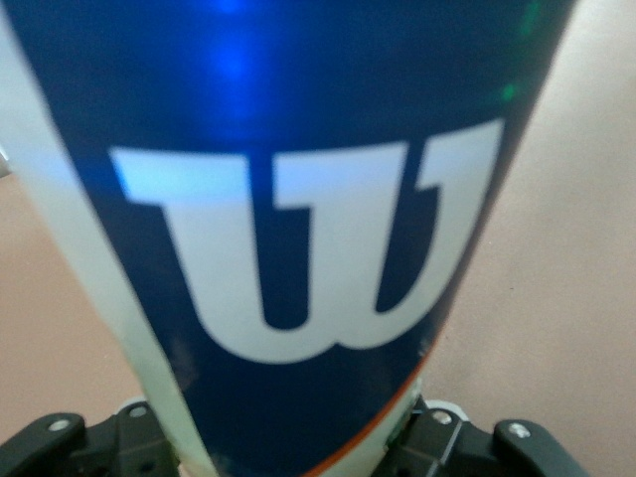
Say how far the tool tip is from the can. Round it.
~5 inches
